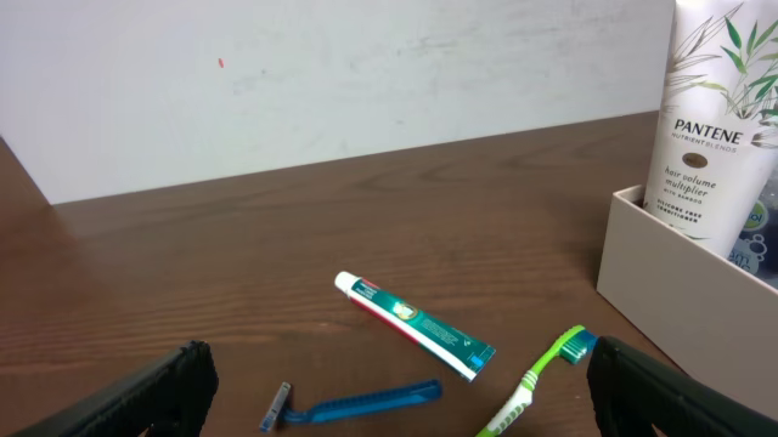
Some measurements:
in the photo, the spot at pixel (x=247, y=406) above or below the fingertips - below
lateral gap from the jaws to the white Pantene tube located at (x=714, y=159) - right 18 centimeters
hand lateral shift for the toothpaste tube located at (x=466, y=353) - right 5 centimeters
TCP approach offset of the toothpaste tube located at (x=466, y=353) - 13 centimeters
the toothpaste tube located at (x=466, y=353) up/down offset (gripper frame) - down 13 centimeters
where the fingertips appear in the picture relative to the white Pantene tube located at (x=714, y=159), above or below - below
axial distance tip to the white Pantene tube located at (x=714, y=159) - 13 centimeters
